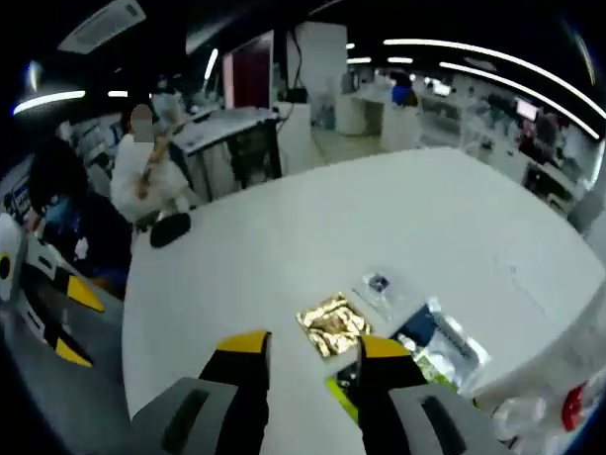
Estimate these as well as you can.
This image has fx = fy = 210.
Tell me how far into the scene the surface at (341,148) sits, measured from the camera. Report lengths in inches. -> The distance from the camera to the surface at (341,148) is 106.4 in.
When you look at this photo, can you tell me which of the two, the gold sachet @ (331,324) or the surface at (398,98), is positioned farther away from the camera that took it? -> In terms of distance to the camera, between the gold sachet @ (331,324) and the surface at (398,98) the larger belongs to the surface at (398,98).
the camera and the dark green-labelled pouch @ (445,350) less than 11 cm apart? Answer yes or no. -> No
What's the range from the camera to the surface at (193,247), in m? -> The surface at (193,247) appears at a camera distance of 0.324 m.
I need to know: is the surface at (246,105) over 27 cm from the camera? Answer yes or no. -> Yes
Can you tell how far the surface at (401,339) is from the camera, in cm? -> The camera sees the surface at (401,339) at a depth of 17.6 cm.
